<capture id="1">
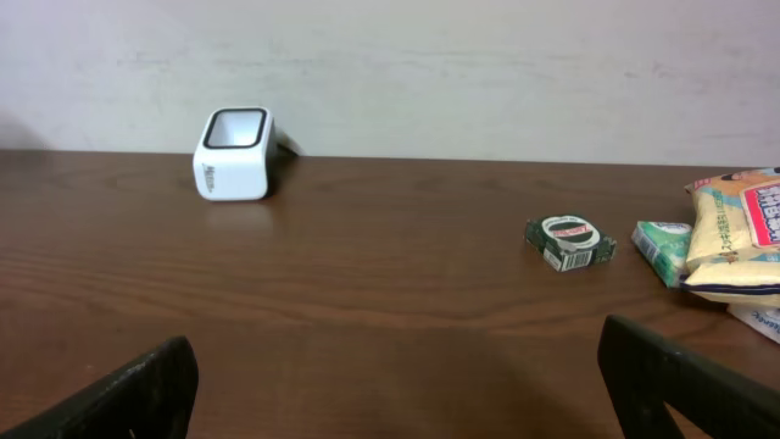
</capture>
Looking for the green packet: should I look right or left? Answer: right
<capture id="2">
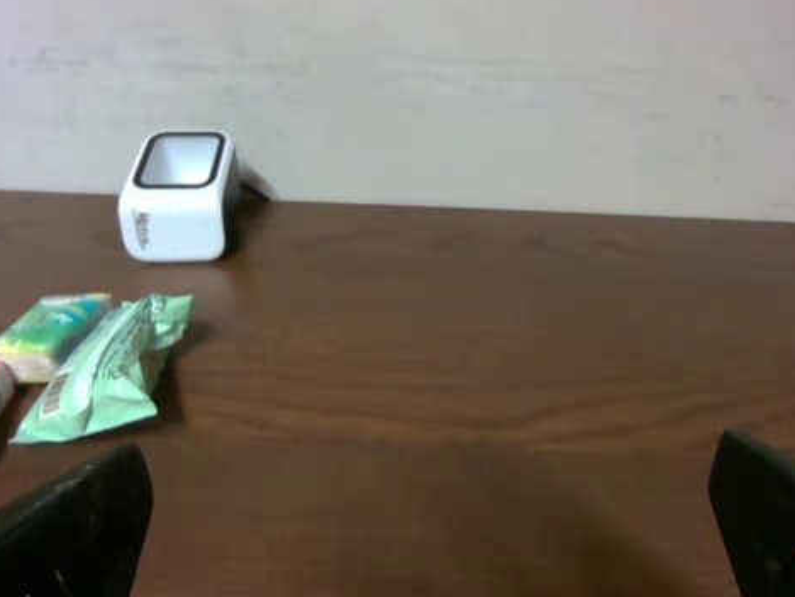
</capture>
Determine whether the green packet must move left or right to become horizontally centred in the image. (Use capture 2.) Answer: right
